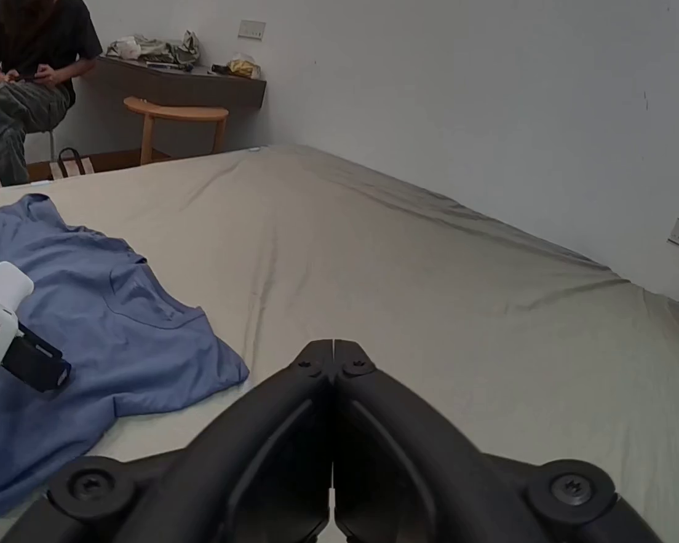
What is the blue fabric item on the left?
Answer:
A T-shirt
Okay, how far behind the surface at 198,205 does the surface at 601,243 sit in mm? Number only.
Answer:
329
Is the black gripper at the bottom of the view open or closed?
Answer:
Closed
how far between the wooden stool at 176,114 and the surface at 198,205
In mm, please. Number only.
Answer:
547
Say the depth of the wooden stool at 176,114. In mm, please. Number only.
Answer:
1059
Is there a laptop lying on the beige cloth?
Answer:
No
